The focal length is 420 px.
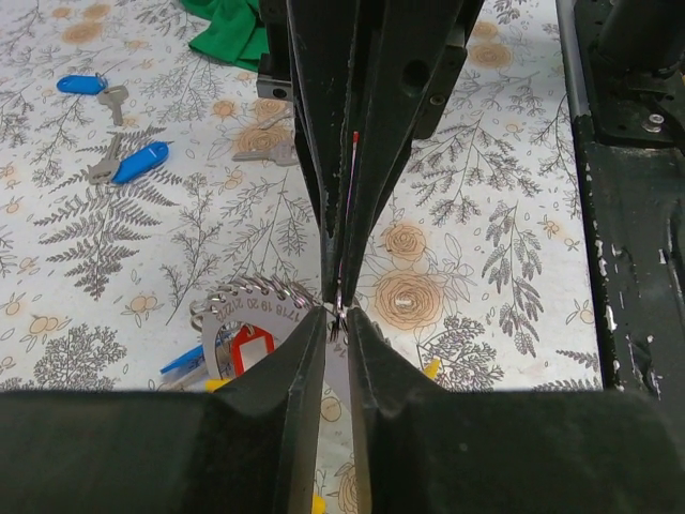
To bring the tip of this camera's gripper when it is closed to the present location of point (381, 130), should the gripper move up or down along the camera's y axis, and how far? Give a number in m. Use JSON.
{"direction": "up", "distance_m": 0.058}

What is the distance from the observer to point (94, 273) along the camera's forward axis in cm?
26.6

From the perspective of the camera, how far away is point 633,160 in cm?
29.6

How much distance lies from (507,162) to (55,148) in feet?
1.16

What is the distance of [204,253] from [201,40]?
0.23m

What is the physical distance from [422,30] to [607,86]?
0.30m

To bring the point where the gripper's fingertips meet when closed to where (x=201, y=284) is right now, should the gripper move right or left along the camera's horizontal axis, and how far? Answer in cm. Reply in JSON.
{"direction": "left", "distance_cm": 8.5}

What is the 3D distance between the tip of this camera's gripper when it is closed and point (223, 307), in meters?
0.06

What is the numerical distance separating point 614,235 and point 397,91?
0.717 feet

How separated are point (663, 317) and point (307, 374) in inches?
9.43

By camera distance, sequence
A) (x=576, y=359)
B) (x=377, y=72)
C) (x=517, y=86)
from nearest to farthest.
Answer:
(x=377, y=72) < (x=576, y=359) < (x=517, y=86)

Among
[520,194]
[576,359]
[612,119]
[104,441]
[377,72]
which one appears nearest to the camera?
[104,441]

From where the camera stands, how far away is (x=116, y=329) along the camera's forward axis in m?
0.24

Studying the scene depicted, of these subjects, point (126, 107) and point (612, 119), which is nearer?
point (612, 119)

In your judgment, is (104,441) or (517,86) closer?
(104,441)

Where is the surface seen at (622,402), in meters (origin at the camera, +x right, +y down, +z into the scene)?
(0.023, 0.012, 0.034)

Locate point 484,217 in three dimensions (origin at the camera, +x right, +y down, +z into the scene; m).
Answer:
(0.093, -0.030, 0.277)

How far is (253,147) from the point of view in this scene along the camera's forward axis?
32.1cm

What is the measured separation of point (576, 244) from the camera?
0.863ft

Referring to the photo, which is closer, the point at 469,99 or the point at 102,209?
the point at 102,209

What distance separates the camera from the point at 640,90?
12.64 inches

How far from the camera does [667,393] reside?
8.37 inches

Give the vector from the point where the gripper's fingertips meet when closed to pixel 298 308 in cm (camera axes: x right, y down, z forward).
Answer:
(-1.4, -0.1, 1.3)

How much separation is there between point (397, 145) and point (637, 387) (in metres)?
0.19

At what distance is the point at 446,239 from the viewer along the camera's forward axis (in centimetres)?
26.9

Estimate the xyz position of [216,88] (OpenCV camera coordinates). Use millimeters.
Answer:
(-112, -152, 361)

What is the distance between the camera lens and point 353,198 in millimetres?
134
